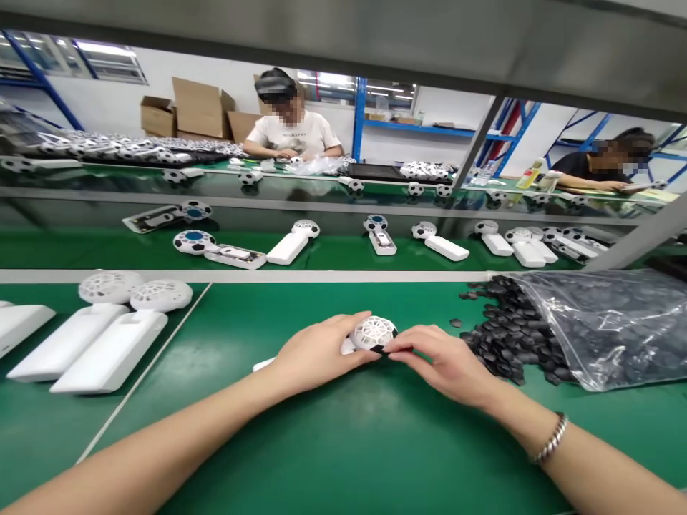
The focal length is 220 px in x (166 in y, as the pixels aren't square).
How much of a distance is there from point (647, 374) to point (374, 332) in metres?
0.365

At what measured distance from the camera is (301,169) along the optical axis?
1.099 m

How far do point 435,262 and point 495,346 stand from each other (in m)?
0.296

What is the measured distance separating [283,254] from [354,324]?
267 millimetres

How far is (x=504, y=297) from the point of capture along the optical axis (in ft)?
1.269

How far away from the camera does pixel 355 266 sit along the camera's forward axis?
521 millimetres

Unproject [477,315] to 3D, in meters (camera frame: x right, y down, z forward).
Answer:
(0.231, 0.133, 0.359)

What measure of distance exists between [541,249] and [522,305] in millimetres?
288

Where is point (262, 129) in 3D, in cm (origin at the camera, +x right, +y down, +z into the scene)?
(-41.8, -89.8, 125.9)

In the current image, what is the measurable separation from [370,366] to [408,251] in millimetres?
394

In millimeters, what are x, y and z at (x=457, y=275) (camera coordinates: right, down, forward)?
(225, 46, 415)

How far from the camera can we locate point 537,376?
27.2cm

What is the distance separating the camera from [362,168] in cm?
128.5

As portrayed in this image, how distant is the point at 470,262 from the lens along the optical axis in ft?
1.790

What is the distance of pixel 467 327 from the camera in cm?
33.9

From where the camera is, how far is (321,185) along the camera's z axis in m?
1.194

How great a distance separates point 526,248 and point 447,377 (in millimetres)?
529

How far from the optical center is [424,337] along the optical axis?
0.727 ft
